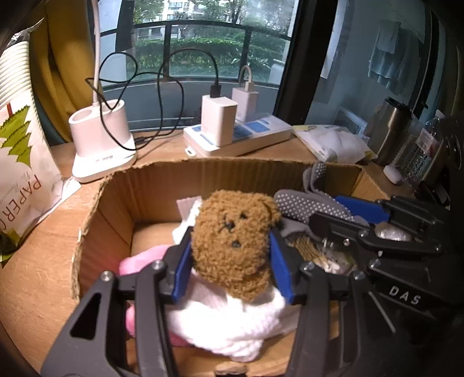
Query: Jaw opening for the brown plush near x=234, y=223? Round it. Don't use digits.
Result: Five centimetres.
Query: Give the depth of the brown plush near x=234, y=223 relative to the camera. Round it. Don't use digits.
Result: Ten centimetres.
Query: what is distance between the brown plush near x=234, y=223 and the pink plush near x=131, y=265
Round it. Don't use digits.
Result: Eight centimetres.
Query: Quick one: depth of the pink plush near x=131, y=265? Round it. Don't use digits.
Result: Ten centimetres.
